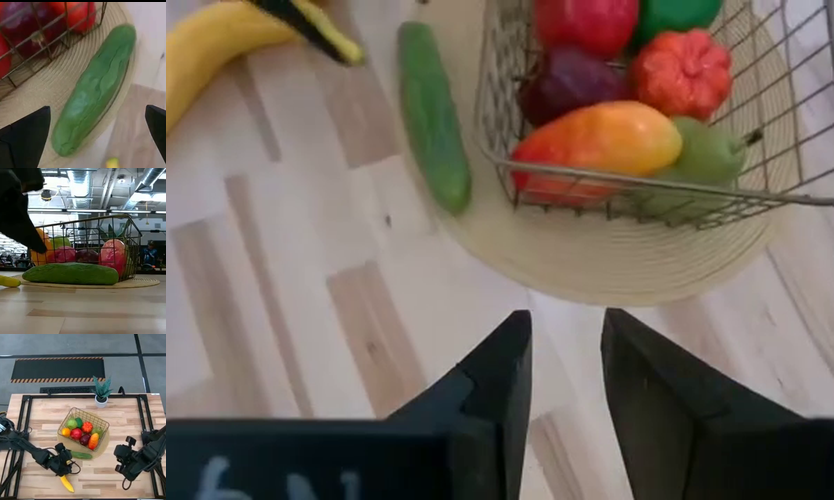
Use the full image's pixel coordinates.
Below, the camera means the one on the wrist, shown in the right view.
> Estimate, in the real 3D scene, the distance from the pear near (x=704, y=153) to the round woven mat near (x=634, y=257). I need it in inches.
4.0 inches
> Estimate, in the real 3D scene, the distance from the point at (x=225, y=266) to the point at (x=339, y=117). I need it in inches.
5.7 inches
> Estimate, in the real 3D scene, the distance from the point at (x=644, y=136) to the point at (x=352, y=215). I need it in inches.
8.8 inches
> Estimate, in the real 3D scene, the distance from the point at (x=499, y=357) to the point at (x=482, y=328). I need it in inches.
10.4 inches
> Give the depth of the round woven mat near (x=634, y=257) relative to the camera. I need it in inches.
14.3 inches
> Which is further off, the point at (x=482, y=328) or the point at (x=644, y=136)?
the point at (x=482, y=328)
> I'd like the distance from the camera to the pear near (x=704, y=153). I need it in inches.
11.7 inches
